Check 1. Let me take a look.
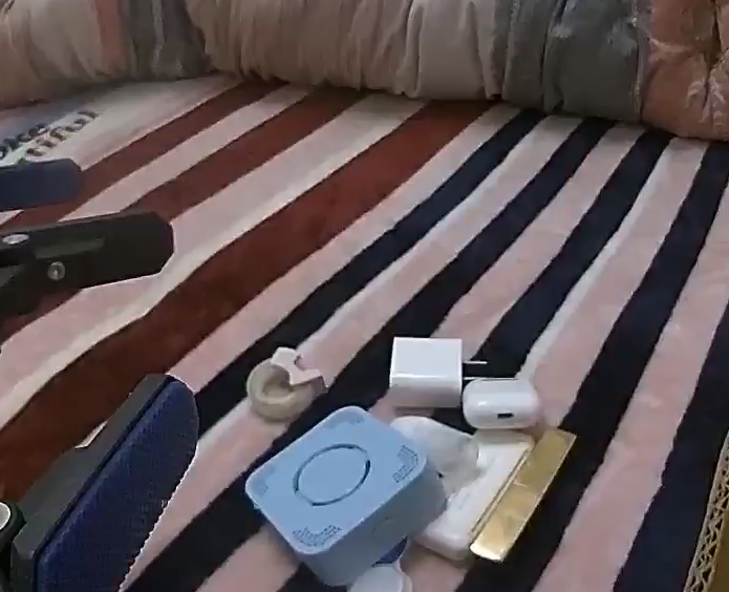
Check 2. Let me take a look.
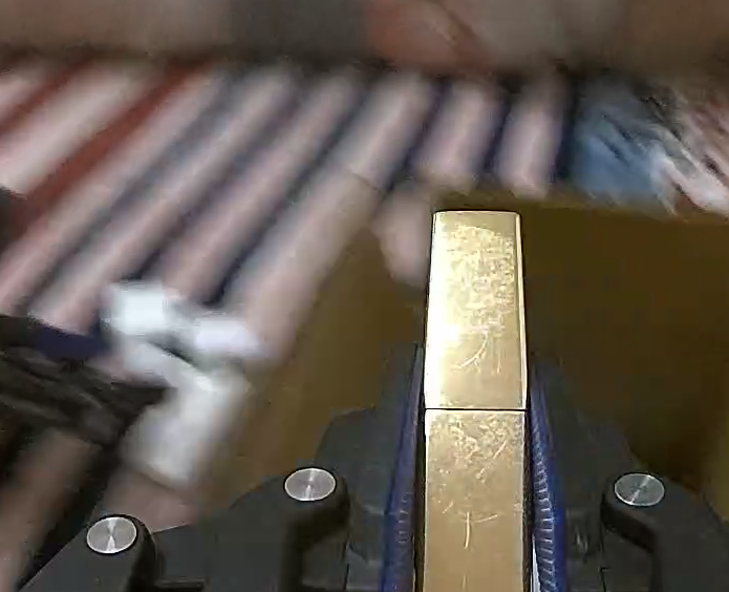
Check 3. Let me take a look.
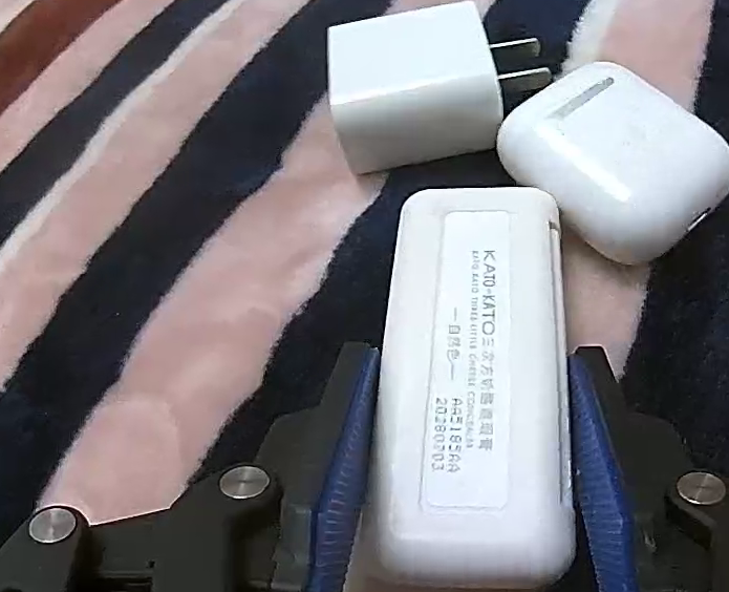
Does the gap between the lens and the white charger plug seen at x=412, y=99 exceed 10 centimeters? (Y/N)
Y
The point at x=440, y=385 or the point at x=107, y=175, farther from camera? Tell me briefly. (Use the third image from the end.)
The point at x=107, y=175 lies farther out.
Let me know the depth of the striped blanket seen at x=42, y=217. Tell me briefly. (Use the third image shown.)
It's 18.8 centimeters away.
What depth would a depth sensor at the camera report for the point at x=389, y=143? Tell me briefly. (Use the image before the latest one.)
56.0 centimeters, roughly.
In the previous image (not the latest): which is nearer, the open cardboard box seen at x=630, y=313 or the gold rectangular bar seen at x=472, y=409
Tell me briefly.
The gold rectangular bar is in front.
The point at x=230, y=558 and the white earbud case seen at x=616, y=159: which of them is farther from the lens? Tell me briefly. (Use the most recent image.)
The more distant is the white earbud case seen at x=616, y=159.
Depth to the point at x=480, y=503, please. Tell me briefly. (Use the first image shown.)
It's about 30.5 centimeters away.
